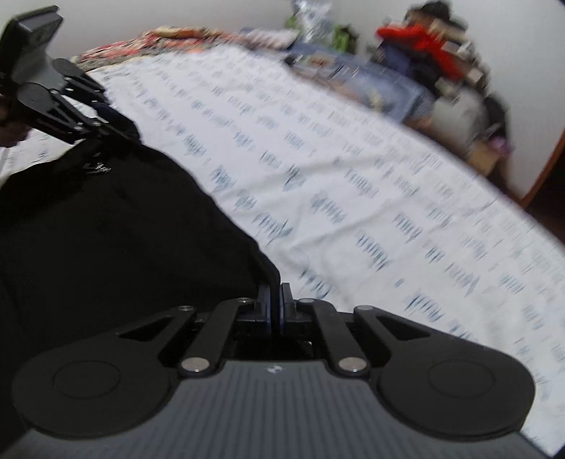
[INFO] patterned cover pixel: x=156, y=41
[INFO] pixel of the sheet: x=354, y=174
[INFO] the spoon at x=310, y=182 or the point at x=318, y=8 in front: not in this picture
